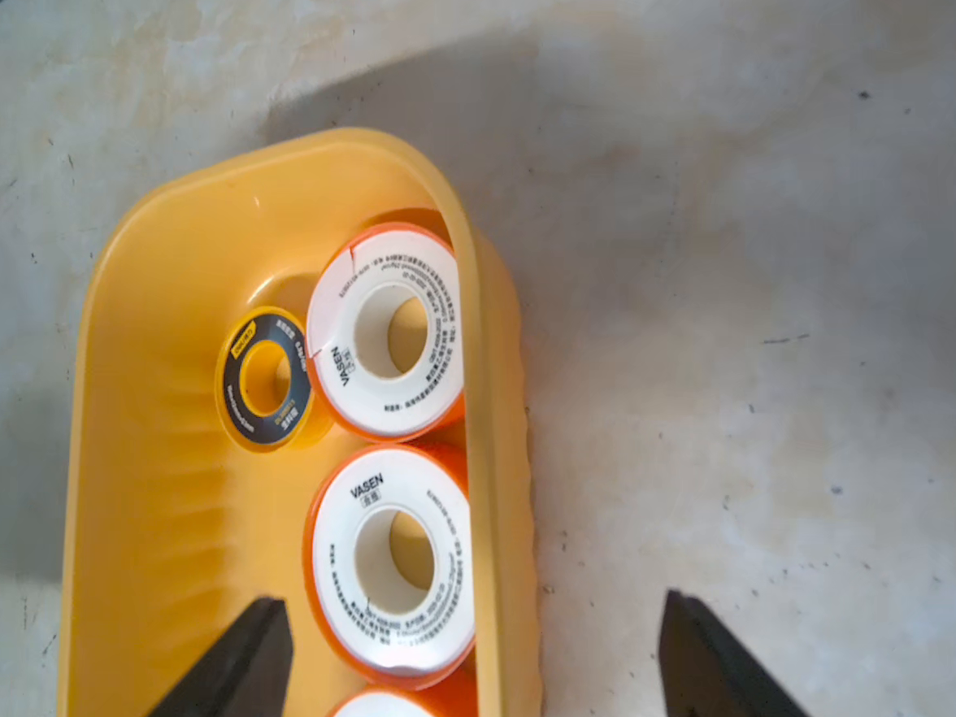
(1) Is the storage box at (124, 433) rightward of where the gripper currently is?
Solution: No
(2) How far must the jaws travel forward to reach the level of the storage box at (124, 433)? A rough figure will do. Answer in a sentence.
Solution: Looking down the gripper's axis, the fingertips are behind the storage box at (124, 433) by 11 centimetres.
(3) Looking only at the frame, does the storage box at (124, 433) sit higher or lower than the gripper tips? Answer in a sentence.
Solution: In the frame, the storage box at (124, 433) appears higher than the gripper tips.
